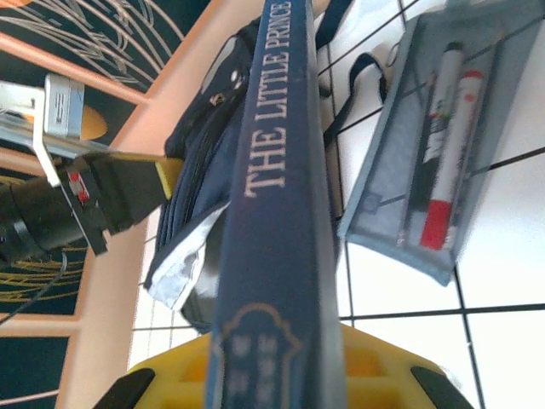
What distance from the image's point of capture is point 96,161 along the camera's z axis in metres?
0.26

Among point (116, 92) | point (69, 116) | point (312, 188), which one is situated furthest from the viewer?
point (116, 92)

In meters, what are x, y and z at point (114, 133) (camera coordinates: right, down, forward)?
(-0.377, -0.179, 0.800)

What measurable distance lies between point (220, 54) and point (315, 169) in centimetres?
55.5

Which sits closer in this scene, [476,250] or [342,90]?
[476,250]

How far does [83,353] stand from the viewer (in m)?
0.72

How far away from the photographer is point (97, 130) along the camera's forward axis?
79.0cm

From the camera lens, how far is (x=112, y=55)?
1.922ft

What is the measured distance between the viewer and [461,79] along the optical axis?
273mm

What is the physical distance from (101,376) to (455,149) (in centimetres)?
80.9

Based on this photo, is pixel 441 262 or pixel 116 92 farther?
pixel 116 92

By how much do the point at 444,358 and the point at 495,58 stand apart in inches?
9.15

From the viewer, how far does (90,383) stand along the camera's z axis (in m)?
0.71

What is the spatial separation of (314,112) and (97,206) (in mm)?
222

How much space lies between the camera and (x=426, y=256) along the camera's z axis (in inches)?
10.63

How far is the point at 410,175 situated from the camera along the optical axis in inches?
11.64

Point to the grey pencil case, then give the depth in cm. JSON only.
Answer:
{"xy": [434, 145], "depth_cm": 28.1}

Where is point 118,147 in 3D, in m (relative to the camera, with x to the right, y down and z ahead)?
(-0.394, -0.155, 0.859)
